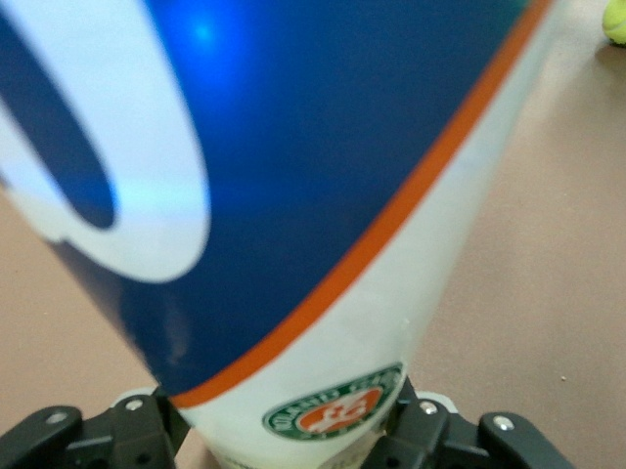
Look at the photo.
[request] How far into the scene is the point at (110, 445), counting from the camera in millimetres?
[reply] 96 millimetres
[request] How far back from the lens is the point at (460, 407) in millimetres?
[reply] 177 millimetres
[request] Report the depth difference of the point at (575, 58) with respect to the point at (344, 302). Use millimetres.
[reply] 359 millimetres
